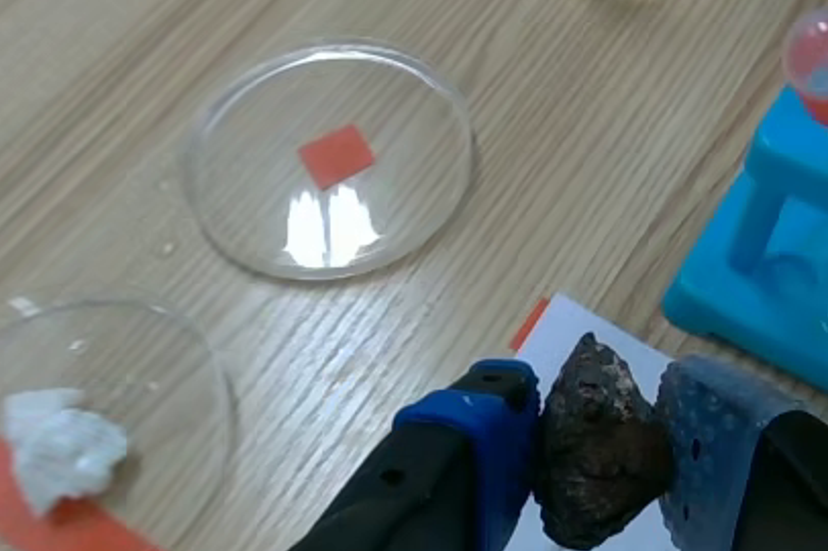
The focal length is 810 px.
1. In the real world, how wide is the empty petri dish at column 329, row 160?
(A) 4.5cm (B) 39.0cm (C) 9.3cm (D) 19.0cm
C
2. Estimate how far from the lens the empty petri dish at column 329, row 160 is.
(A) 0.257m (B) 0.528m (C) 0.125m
A
